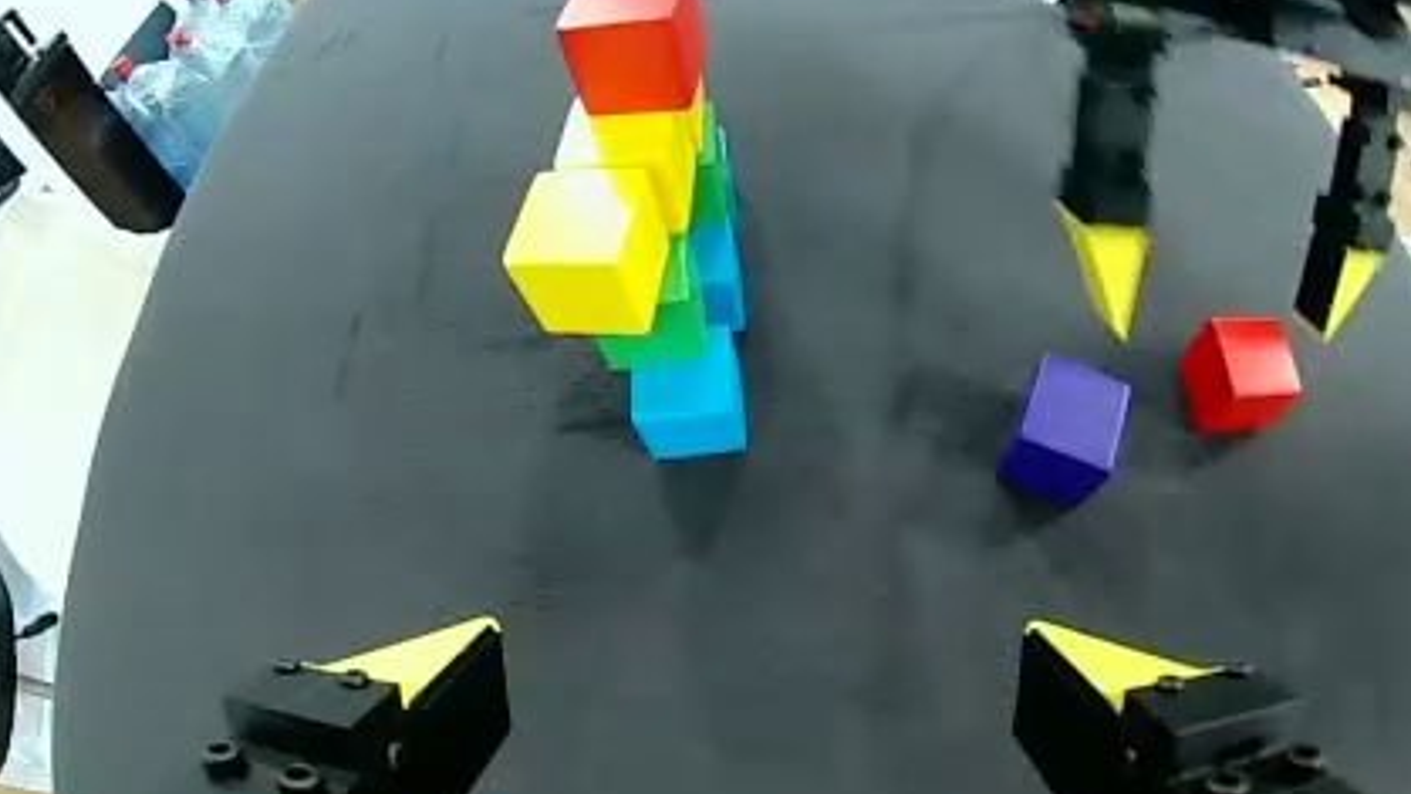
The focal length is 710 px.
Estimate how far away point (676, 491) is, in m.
0.223
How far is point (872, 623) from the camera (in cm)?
19.7
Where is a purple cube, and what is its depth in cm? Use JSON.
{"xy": [1068, 440], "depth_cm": 18.7}
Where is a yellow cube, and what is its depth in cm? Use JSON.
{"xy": [585, 241], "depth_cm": 15.8}
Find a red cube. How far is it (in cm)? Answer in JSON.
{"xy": [632, 21], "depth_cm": 15.2}
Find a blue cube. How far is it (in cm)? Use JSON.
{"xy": [683, 407], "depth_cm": 20.2}
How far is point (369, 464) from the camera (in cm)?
23.7
